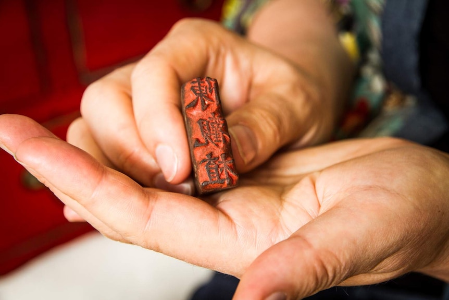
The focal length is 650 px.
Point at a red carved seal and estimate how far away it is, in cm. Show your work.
Location: (208, 136)
Opposite edges: (196, 78), (218, 191)
Apparent size = sqrt((218 - 196)**2 + (191 - 78)**2) = 115 px
True size ~ 4.4 cm
Depth = focal length * true size / apparent size = 650 * 4.4 / 115 = 24.9 cm
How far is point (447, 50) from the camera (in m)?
0.318
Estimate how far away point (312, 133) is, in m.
0.314
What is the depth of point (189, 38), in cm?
29.3
